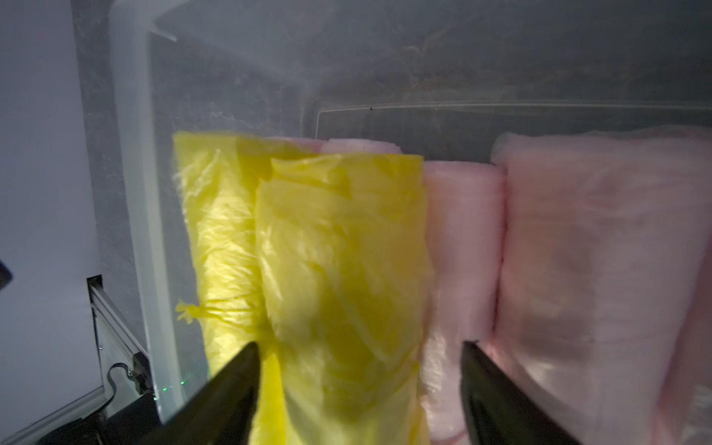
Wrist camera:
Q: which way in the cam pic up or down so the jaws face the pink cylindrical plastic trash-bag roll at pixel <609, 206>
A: Up.
